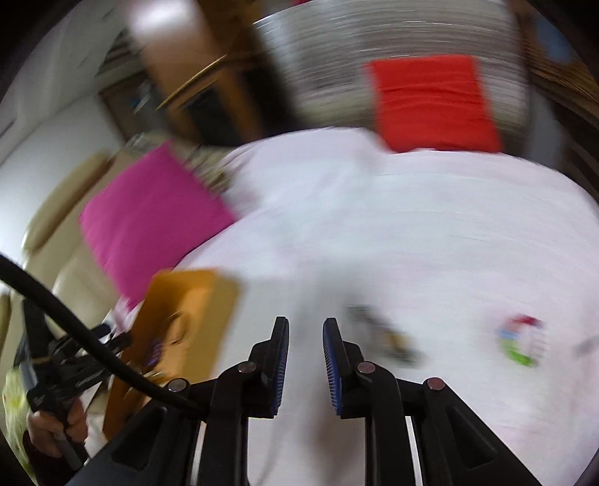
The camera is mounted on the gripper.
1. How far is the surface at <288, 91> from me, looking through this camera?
Depth: 30.4 inches.
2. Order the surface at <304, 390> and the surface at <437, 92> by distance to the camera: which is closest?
The surface at <304, 390> is closer to the camera.
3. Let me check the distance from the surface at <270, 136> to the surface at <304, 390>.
approx 36.3 inches
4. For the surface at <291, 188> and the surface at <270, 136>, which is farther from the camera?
The surface at <270, 136> is the farther one.
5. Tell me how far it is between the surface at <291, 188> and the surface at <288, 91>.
Around 23.4 inches, point to point.
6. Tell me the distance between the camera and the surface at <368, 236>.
I'd estimate 13.7 inches.
